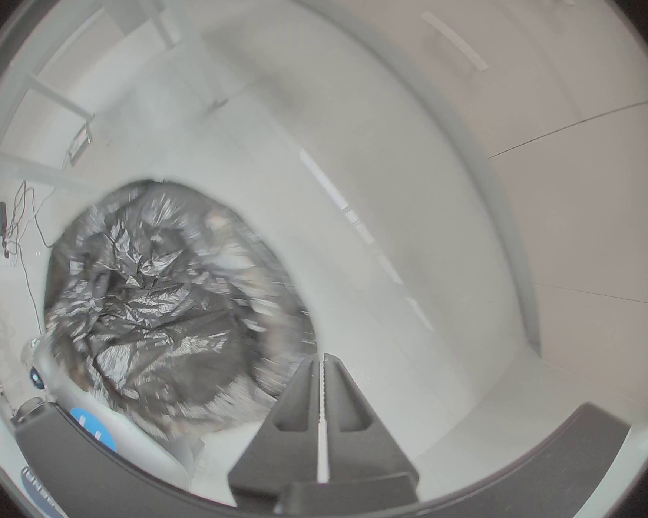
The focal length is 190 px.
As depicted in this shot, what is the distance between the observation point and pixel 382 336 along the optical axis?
0.415 metres

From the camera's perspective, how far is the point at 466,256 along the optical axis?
43.6 cm

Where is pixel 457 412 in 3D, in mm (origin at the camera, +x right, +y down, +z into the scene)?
(482, 544, 488)

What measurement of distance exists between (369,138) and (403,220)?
0.650 feet

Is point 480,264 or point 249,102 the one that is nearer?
point 249,102

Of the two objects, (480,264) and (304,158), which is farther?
(480,264)

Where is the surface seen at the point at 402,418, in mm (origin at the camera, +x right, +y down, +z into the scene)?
(237, 471, 447)

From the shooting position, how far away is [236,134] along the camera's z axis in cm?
33.8

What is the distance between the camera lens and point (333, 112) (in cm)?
36.2

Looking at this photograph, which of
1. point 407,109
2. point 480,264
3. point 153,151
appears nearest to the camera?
point 153,151

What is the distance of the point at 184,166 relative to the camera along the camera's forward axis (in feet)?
1.064

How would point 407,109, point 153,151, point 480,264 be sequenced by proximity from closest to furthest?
point 153,151
point 407,109
point 480,264

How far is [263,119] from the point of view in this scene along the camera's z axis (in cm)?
34.3

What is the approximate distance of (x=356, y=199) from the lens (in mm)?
383

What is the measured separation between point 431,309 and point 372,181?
33.3cm

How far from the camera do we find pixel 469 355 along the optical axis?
18.43 inches

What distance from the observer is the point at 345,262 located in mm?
390

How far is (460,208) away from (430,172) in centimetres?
12.5

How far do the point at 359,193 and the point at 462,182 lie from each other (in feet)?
0.986

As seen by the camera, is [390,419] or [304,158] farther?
[390,419]

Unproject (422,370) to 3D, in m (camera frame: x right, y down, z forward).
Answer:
(0.266, 0.297, 0.441)

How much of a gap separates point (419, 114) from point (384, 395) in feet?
2.398

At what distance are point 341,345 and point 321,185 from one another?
34.2 centimetres
